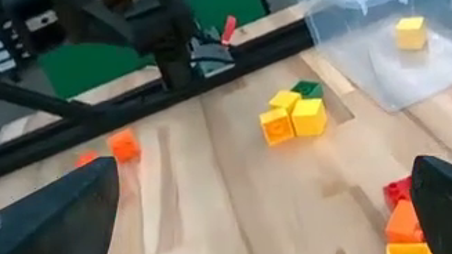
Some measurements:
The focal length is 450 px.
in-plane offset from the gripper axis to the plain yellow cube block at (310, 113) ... Right: 7.5 cm, then down: 13.1 cm.
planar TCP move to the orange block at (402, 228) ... Right: 11.6 cm, then down: 14.9 cm.
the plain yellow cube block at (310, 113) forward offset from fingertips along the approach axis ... 37.1 cm.
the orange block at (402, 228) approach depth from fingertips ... 18.6 cm.
